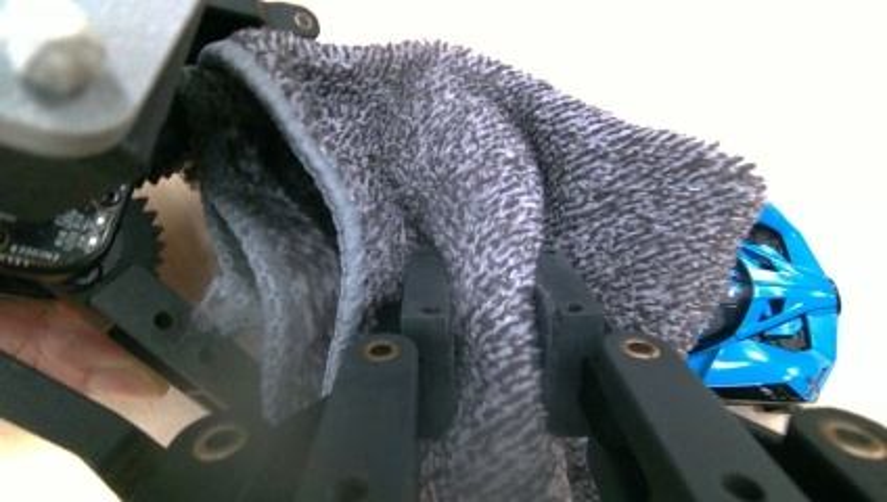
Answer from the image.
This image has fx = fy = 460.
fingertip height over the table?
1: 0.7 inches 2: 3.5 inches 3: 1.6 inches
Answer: 3
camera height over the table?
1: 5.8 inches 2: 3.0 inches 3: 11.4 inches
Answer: 1
